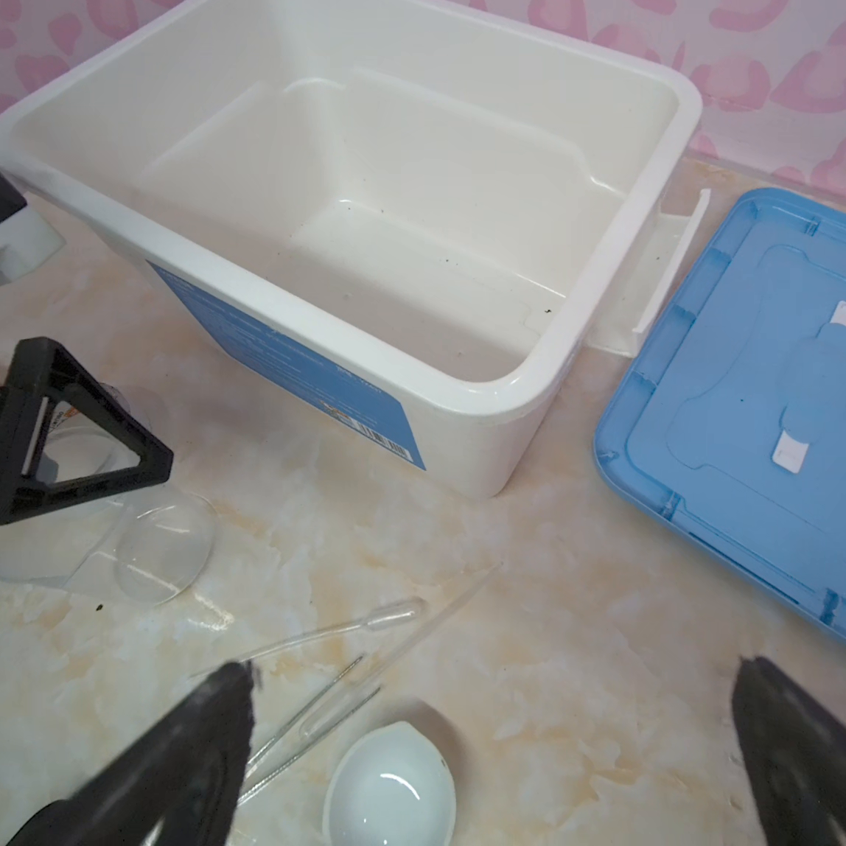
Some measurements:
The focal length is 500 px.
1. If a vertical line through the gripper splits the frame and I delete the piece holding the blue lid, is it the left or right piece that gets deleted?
Right
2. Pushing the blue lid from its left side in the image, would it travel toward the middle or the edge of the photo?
The edge
